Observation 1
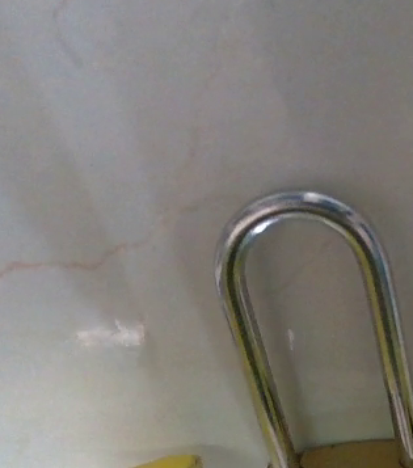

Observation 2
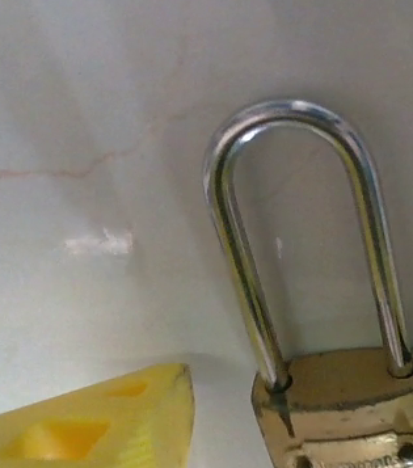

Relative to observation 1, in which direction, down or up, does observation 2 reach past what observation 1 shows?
Down

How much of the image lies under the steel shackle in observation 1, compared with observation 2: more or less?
Less

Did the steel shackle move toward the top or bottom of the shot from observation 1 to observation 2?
Top

